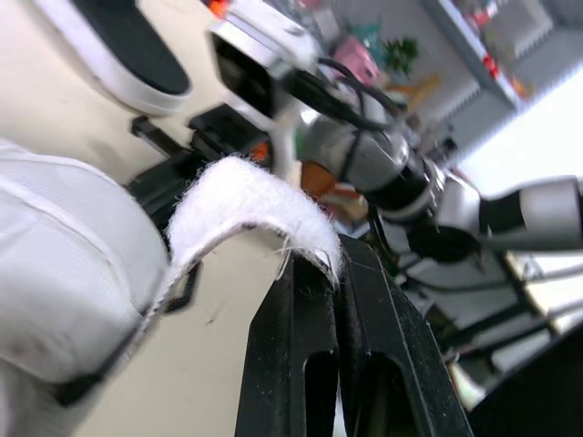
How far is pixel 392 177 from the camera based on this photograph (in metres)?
0.282

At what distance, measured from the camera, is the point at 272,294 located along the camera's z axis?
0.227ft

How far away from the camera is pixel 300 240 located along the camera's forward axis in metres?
0.074

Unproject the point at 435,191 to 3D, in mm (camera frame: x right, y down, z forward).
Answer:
(123, -23, 310)

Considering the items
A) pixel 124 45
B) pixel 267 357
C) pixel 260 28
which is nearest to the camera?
pixel 267 357

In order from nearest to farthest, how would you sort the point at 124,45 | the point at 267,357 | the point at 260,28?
the point at 267,357 → the point at 260,28 → the point at 124,45

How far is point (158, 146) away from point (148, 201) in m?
0.056

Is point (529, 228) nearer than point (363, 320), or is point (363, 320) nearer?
point (363, 320)

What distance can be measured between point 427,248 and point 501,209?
68 millimetres

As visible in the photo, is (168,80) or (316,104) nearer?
(316,104)

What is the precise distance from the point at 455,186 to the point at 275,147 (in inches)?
7.23

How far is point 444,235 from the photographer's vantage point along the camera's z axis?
0.309 meters

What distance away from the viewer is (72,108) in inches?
9.13

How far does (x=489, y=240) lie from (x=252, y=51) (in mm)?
246

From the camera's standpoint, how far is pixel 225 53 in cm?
17.5

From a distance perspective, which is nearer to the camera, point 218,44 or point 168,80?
point 218,44

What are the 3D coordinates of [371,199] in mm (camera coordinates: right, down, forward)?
(67, -16, 311)

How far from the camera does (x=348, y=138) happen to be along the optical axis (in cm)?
25.6

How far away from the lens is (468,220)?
30.4 centimetres

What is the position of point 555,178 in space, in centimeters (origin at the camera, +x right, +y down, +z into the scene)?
(20.9, -3.1, 28.5)

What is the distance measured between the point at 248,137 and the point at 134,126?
0.243ft

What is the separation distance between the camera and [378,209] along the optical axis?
32.1cm

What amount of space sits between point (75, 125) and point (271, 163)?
0.127 meters
